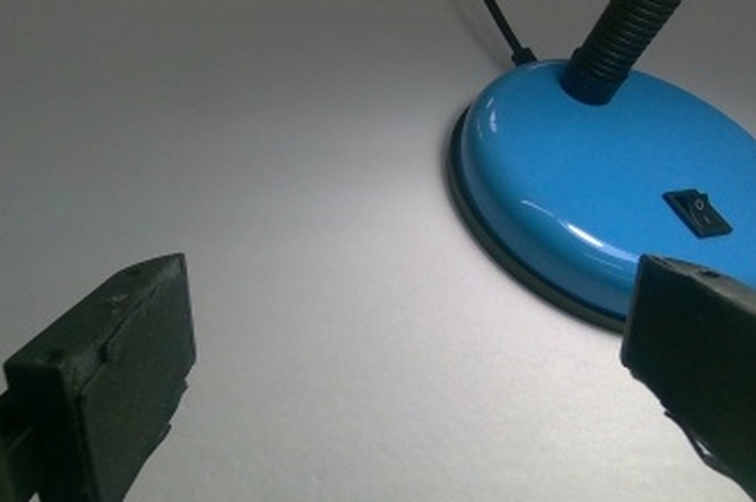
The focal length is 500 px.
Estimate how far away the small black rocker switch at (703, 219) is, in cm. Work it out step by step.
Actual span ≈ 2.0 cm
Edge pixels: (680, 192), (719, 237)
Apparent span = √((719 - 680)² + (237 - 192)²) = 60 px
Distance from the camera = focal length × actual span / apparent span = 500 × 2.0 / 60 = 16.7 cm
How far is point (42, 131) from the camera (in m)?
0.190
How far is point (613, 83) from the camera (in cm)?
20.1
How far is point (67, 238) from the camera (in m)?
0.162
